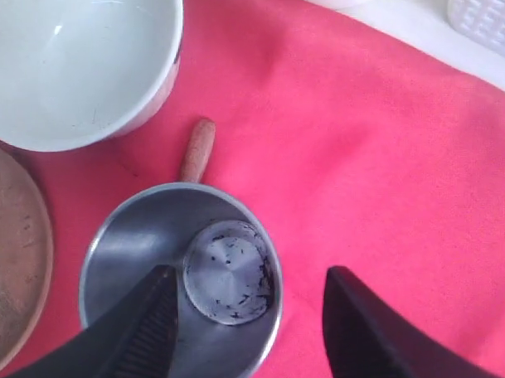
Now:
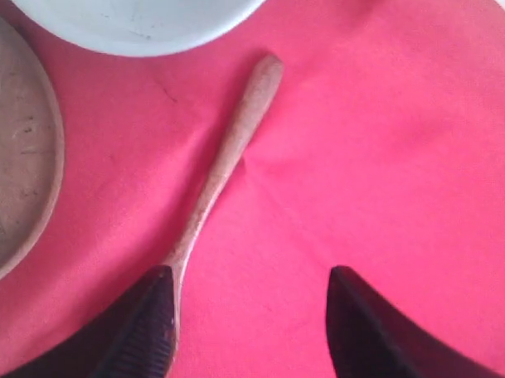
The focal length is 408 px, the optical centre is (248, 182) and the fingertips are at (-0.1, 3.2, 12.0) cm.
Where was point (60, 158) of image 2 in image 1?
[50, 243]
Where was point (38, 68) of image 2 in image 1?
[27, 178]
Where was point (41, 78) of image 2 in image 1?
[29, 184]
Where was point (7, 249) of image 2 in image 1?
[20, 327]
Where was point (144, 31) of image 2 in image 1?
[102, 126]
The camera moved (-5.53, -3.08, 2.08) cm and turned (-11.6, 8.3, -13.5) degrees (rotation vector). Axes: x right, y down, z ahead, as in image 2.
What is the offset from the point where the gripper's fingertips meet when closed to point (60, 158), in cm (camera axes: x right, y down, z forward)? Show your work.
Match in image 1: (50, 243)
Lens distortion: small
Without the rotation = (50, 243) rotated by (11.6, -8.3, 13.5) degrees = (-29, 103)
Parallax in x = -29 − 60 = -89 px
Pixels from centre = -29 − 248 = -277 px
Depth = (focal length × move right − pixels from centre × move ahead) / parallax = (408 × (-5.53) − (-277) × 2.08) / (-89) = (-2256.24 − (-576.16)) / (-89) = -1680.08 / (-89) = 18.9 cm
Right of the camera = (x − centre x) × depth / focal length = (60 − 248) × 18.9 / 408 = -8.7 cm
Down from the camera = (y − centre y) × depth / focal length = (158 − 182) × 18.9 / 408 = -1.1 cm
Offset = (right, down, depth) − fingertips = (-8.7, -1.1, 18.9) − (-0.1, 3.2, 12.0) = (-8.6, -4.3, 6.9) cm
Between the fingers? no
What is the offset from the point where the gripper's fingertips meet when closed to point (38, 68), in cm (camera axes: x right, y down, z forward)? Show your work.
Match in image 1: (27, 178)
Lens distortion: small
Without the rotation = (27, 178) rotated by (11.6, -8.3, 13.5) degrees = (-48, 23)
Parallax in x = -48 − 38 = -86 px
Pixels from centre = -48 − 248 = -296 px
Depth = (focal length × move right − pixels from centre × move ahead) / parallax = (408 × (-5.53) − (-296) × 2.08) / (-86) = (-2256.24 − (-615.68)) / (-86) = -1640.56 / (-86) = 19.1 cm
Right of the camera = (x − centre x) × depth / focal length = (38 − 248) × 19.1 / 408 = -9.8 cm
Down from the camera = (y − centre y) × depth / focal length = (68 − 182) × 19.1 / 408 = -5.3 cm
Offset = (right, down, depth) − fingertips = (-9.8, -5.3, 19.1) − (-0.1, 3.2, 12.0) = (-9.7, -8.5, 7.1) cm
Between the fingers? no
